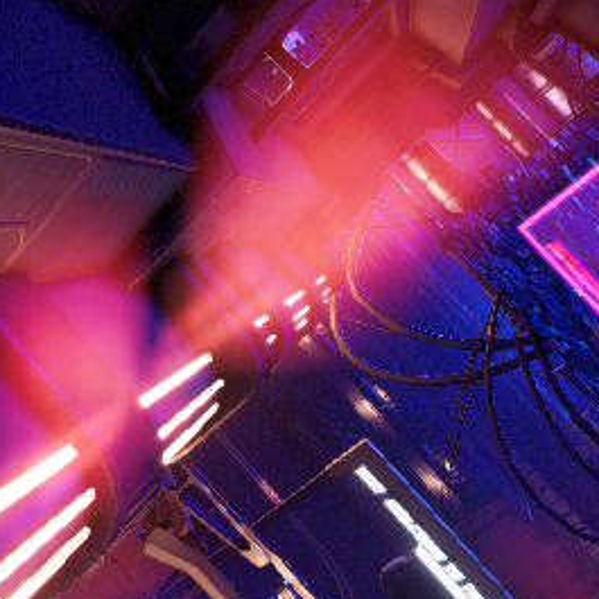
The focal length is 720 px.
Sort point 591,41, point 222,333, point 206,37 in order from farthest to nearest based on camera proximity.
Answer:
point 591,41 → point 222,333 → point 206,37

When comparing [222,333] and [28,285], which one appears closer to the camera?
[28,285]

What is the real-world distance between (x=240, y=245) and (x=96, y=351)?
3814 mm

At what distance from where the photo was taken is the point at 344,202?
8646 millimetres

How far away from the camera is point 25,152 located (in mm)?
1805

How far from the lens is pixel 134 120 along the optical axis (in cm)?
262

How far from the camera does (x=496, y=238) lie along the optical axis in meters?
14.2

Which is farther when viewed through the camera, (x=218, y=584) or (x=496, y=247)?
(x=496, y=247)

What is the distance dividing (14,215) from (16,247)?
0.23m

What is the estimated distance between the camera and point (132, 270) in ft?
11.2

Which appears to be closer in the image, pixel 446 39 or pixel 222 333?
pixel 222 333

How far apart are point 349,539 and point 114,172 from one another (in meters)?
31.3

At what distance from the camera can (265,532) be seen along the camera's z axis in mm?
25598

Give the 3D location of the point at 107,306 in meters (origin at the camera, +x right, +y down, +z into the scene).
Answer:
(-0.85, 0.03, 3.10)

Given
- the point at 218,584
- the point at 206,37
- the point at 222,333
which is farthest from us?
the point at 218,584

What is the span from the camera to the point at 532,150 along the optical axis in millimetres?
14682

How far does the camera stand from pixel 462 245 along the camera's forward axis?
14475 millimetres

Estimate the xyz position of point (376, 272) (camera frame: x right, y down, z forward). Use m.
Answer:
(3.62, -1.19, 40.97)

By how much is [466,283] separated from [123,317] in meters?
33.1

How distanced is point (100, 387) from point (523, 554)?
128 ft

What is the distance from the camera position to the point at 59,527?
1.82m

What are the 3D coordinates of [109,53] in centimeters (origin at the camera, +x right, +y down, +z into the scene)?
(-72, -90, 273)

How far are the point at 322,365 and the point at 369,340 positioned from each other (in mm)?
4757
